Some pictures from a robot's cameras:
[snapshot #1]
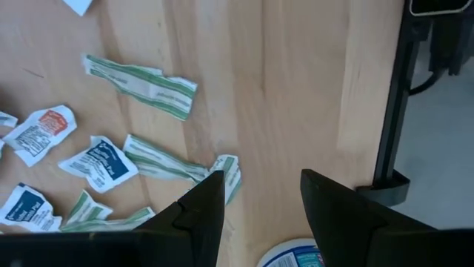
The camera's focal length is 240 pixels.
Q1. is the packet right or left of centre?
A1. left

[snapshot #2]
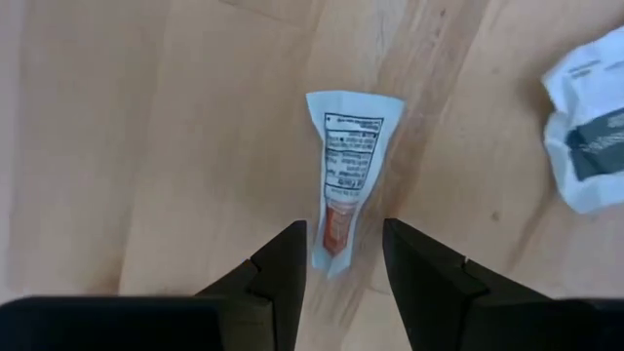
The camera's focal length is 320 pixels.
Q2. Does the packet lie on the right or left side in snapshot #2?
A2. right

